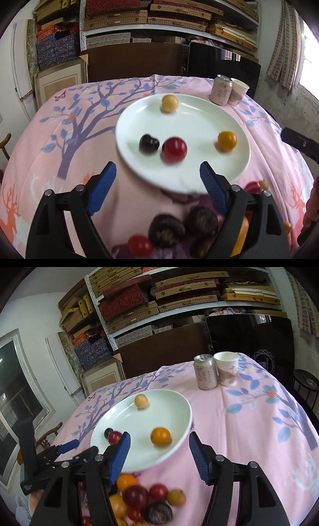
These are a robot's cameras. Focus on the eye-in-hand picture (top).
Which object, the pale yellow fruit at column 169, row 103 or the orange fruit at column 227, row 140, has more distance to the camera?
pale yellow fruit
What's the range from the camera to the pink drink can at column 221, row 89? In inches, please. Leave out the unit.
12.9
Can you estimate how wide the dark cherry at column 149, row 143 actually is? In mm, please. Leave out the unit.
32
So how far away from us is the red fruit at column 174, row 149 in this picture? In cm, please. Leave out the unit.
17.1
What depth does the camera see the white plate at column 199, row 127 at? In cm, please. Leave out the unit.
25.9
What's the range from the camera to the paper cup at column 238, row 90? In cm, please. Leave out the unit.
32.3
